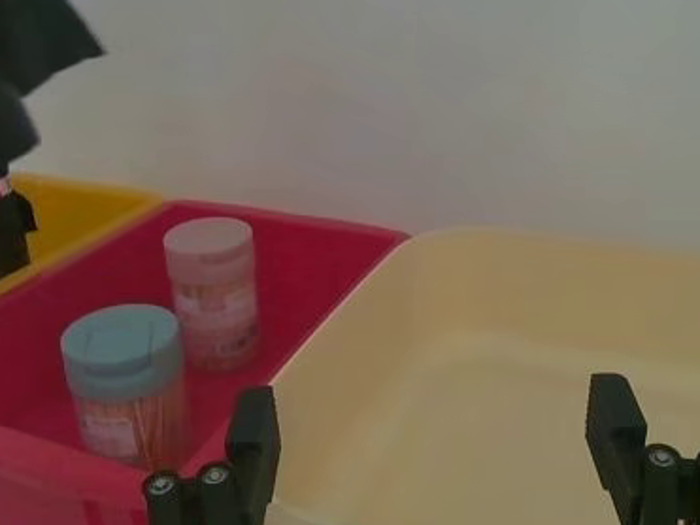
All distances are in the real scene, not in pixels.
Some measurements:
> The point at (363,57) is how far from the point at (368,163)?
They're about 7 centimeters apart.
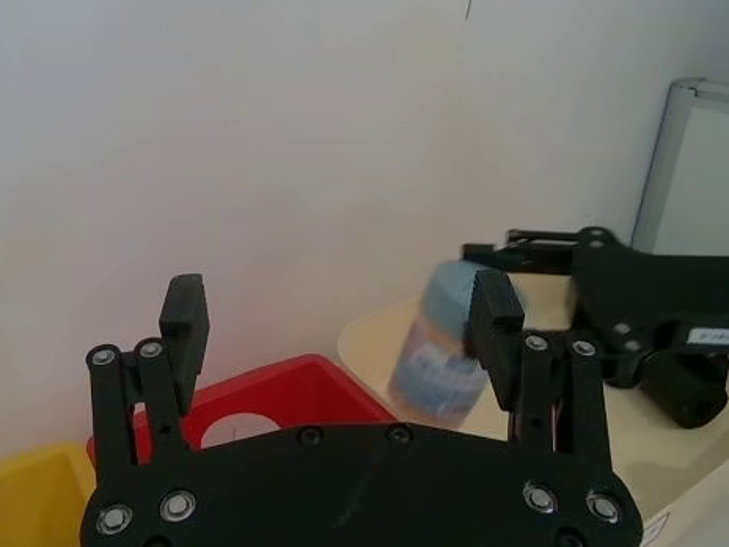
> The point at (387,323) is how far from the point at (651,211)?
They're about 47 centimeters apart.
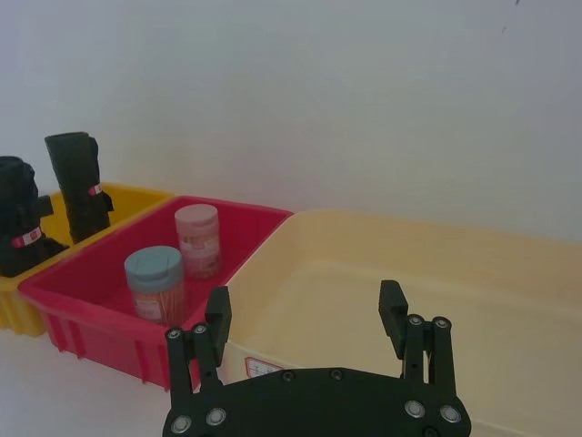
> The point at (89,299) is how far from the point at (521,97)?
They're about 50 centimeters apart.
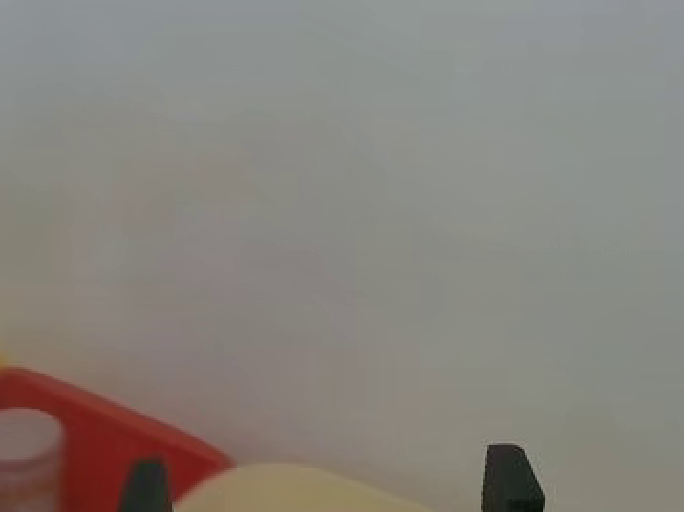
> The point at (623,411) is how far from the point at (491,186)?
They're about 14 centimeters apart.
